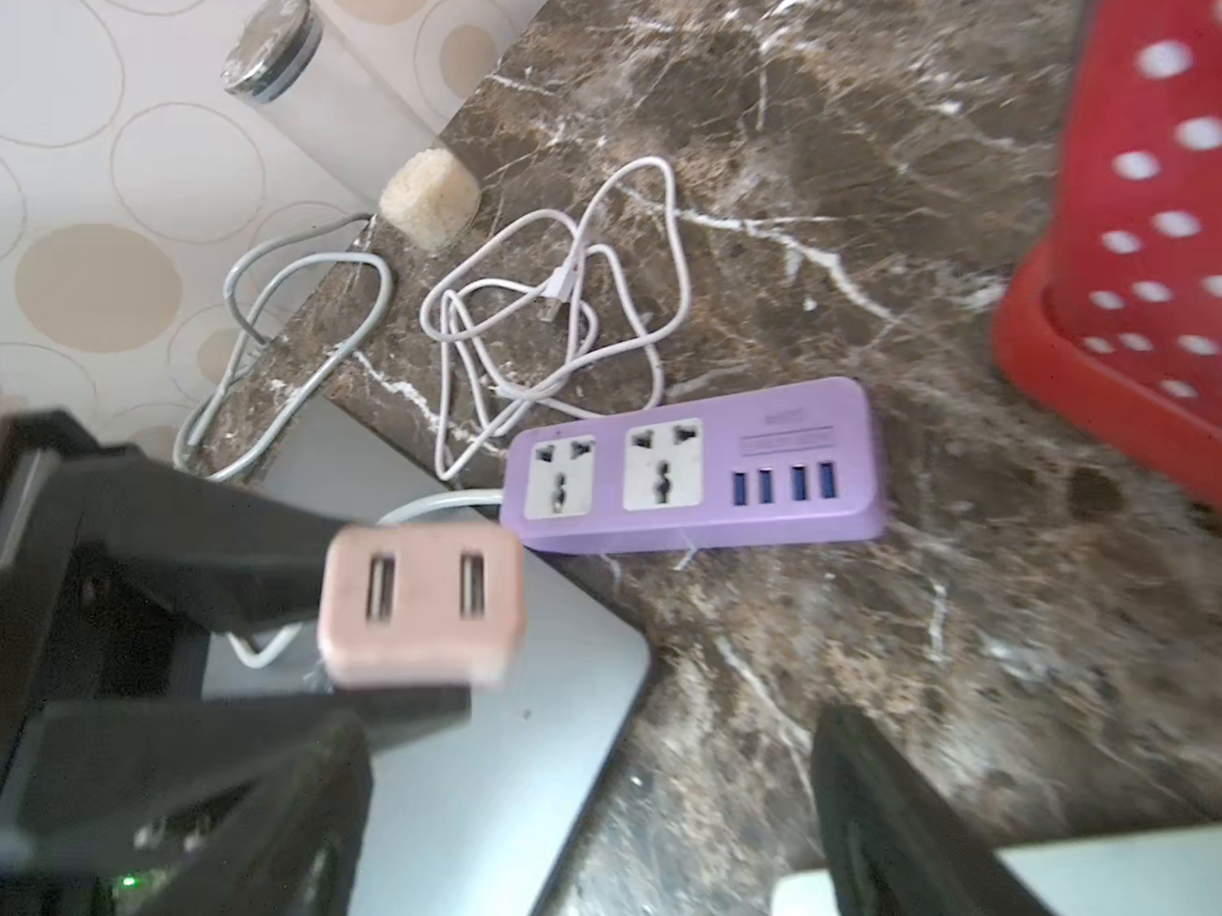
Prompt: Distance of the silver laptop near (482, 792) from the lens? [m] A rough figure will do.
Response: about 0.26 meters

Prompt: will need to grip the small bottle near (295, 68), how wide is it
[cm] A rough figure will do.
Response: about 6 centimeters

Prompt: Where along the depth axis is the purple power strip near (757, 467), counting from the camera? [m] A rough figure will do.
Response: about 0.23 meters

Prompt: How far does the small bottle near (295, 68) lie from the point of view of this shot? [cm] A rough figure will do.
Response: about 34 centimeters

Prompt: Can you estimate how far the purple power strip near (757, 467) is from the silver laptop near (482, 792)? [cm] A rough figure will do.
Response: about 17 centimeters

